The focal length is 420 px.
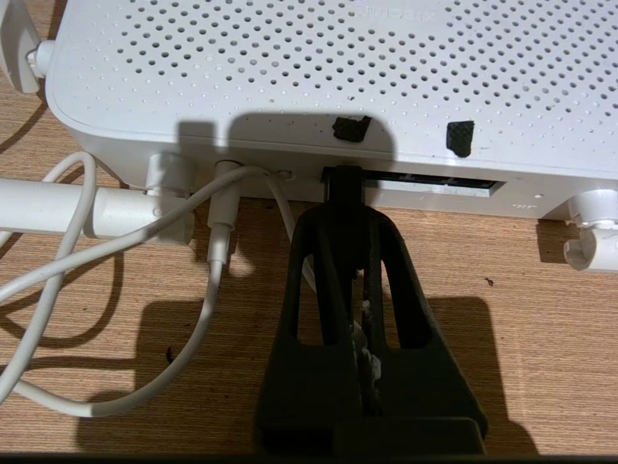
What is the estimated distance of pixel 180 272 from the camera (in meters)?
0.135

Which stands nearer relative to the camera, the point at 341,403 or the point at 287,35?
the point at 341,403

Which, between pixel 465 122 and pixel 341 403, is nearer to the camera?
pixel 341 403

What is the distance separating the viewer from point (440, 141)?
0.382ft

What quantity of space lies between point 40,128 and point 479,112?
0.487 feet

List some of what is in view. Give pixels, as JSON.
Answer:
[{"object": "ethernet cable", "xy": [282, 203]}]

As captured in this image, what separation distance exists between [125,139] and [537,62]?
12.2cm

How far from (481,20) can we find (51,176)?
14.1 cm

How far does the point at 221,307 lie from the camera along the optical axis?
5.19 inches

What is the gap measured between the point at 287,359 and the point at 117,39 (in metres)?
0.102

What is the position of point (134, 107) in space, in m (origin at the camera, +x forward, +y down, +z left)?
(0.113, -0.034, 0.047)

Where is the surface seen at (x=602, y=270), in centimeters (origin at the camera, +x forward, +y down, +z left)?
(12.3, 1.2, -8.7)

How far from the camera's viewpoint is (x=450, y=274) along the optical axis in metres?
0.142

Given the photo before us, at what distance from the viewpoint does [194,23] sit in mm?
122

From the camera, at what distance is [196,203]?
4.48 inches

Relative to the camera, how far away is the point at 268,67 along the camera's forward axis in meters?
0.119

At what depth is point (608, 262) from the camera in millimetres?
121
